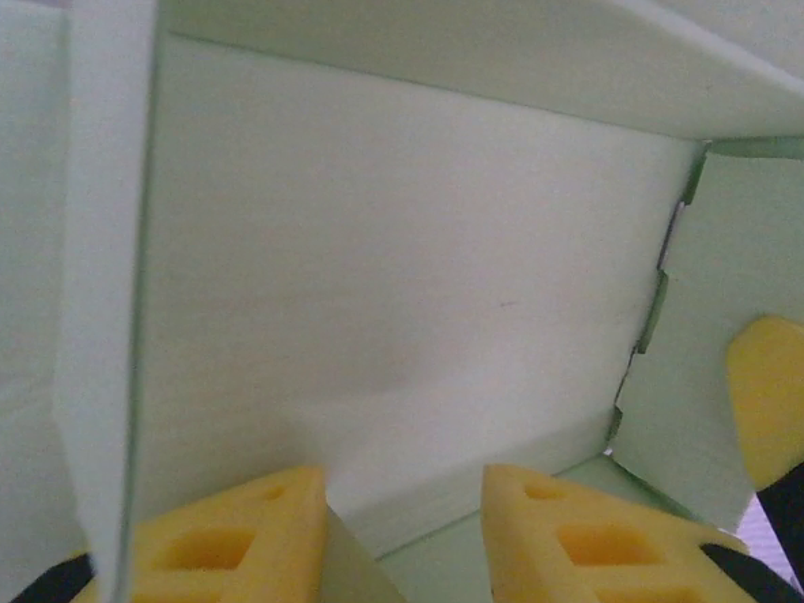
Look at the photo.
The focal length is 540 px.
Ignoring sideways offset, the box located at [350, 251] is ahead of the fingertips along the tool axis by 0.6 in.
